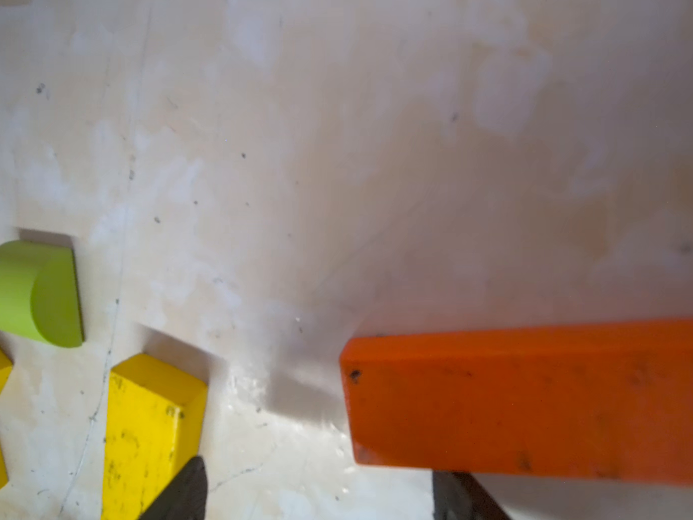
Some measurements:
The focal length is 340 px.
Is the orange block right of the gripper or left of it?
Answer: With the gripper as reference, the orange block sits to the right.
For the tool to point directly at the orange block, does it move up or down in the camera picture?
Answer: The gripper, to aim squarely at the orange block, must move in the image up.
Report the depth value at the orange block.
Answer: In this image, the depth of the orange block is roughly 0.073 meters.
